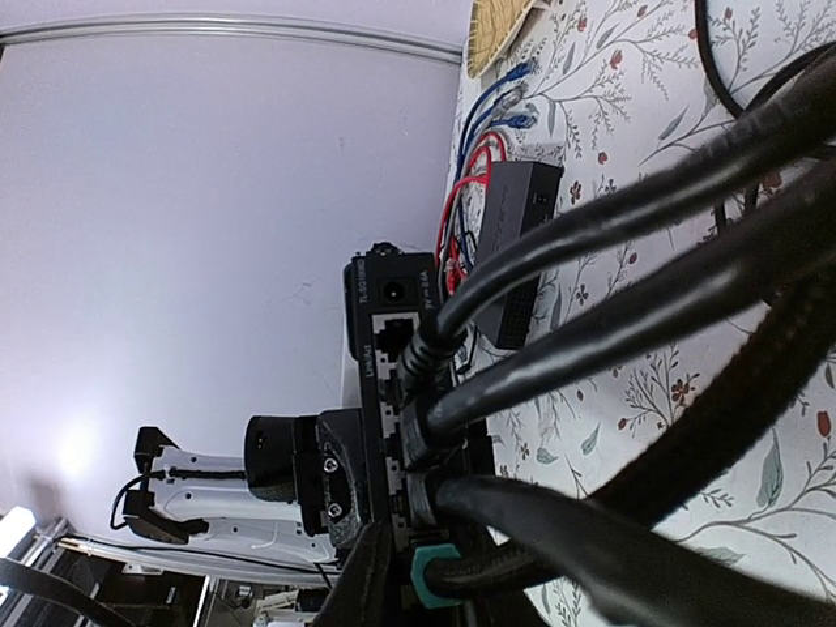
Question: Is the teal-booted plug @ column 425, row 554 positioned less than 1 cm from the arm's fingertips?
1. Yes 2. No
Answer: 2

